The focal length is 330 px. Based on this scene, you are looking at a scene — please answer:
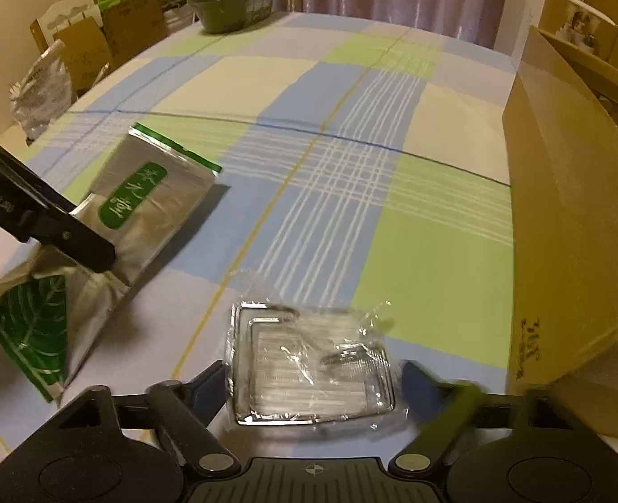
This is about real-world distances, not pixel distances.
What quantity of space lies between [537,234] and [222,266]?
0.201m

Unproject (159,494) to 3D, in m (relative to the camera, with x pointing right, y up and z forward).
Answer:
(-0.026, -0.040, 0.041)

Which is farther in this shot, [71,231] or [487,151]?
[487,151]

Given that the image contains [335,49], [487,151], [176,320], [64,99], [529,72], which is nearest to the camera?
[176,320]

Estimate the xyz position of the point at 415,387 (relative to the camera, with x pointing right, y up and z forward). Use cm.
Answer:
(3.8, -4.7, 10.7)

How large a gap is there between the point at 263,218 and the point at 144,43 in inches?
52.34

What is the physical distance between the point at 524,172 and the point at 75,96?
1.335 metres

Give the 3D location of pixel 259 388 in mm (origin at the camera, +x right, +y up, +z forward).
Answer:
(-20, -53, 123)

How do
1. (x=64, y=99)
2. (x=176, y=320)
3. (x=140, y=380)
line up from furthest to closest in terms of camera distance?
(x=64, y=99) → (x=176, y=320) → (x=140, y=380)

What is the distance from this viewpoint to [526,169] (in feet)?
0.716

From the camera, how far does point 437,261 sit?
0.210 meters

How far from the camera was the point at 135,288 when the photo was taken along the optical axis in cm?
20.0

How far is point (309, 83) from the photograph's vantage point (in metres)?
0.366

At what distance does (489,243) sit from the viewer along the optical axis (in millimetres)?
219

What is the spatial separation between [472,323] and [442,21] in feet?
4.876

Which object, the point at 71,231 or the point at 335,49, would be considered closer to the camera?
the point at 71,231

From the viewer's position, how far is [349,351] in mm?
136

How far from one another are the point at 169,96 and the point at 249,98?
4.51 inches

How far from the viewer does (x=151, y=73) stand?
429 millimetres

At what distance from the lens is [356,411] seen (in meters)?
0.118

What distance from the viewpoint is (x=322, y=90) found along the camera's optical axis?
35.4 centimetres

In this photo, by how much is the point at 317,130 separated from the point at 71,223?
0.748ft

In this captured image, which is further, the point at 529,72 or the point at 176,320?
the point at 529,72
